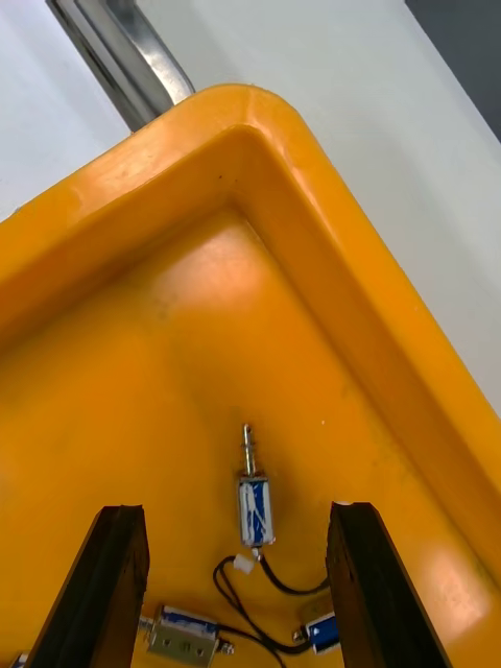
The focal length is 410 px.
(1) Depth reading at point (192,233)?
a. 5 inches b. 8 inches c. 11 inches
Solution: b.
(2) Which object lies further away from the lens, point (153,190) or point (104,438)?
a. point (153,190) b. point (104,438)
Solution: b.
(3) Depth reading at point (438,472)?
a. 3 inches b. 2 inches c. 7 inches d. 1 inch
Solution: c.
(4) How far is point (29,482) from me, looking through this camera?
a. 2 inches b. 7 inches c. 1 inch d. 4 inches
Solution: b.
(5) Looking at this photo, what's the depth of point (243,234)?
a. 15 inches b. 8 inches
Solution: b.
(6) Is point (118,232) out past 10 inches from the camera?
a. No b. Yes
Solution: a.
